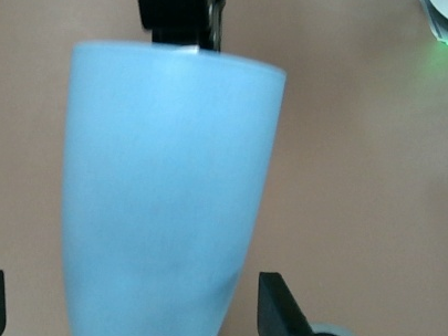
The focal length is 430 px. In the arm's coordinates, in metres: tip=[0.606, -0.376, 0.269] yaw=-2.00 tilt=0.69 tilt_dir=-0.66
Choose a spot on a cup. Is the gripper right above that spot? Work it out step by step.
Cup: at (169, 222)
Spot straight below the gripper: (133, 279)
Offset right in the image ≈ 0.008 m
Offset up in the image ≈ 0.010 m
Image right, in the arm's axes = (cos(yaw), sin(yaw)) = (cos(-2.00), sin(-2.00)) = (-0.416, -0.909)
Image up, in the arm's axes = (-sin(yaw), cos(yaw)) = (0.909, -0.416)
Move = offset right · image right + offset up · image up = 0.008 · (-0.416, -0.909) + 0.010 · (0.909, -0.416) = (0.006, -0.011) m
Goal = tip + move = (0.606, -0.376) + (0.006, -0.011) = (0.612, -0.387) m
Length of the move = √(0.006² + (-0.011)²) = 0.013 m
Lined up (within 0.02 m)? 0.013 < 0.02, so yes
